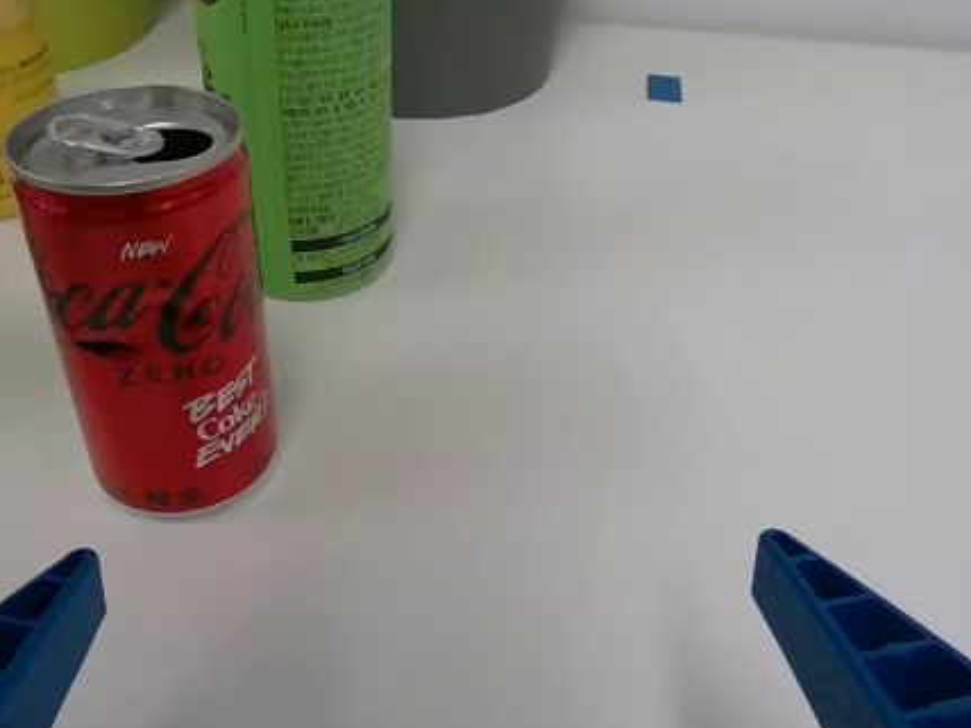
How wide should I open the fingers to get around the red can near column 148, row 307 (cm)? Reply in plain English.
A gripper closing on the red can near column 148, row 307 needs an opening of about 5.0 cm.
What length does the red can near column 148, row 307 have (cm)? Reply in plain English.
A ruler laid along the red can near column 148, row 307 would read about 11.1 cm.
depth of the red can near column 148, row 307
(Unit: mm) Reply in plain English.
The estimated depth of the red can near column 148, row 307 from the camera is 199 mm.
